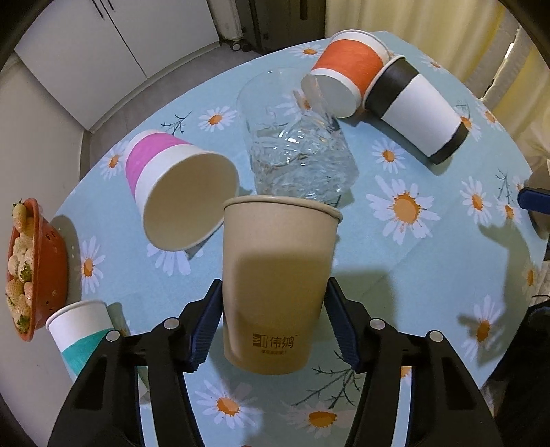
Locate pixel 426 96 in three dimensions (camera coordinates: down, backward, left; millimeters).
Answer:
(-111, -117, -125)

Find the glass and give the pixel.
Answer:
(295, 151)

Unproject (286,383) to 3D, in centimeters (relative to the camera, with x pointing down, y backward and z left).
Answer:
(11.5, -12.8, -0.8)

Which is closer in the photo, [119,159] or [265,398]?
[265,398]

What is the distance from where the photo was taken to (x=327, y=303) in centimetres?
11.0

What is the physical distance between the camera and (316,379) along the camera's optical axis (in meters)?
0.13

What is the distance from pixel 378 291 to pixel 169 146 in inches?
6.91

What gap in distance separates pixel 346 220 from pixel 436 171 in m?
0.12

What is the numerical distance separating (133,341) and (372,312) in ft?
0.49

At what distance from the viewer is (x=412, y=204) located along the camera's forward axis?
0.15 metres

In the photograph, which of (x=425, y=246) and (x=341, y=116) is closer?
(x=425, y=246)

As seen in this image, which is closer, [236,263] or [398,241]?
[236,263]

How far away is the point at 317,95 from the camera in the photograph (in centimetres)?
11.4

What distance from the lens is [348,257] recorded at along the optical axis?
15.0 cm

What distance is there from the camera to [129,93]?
2.861ft

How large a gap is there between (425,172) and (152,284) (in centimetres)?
27.2

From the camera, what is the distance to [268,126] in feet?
0.37

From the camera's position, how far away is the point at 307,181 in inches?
4.74
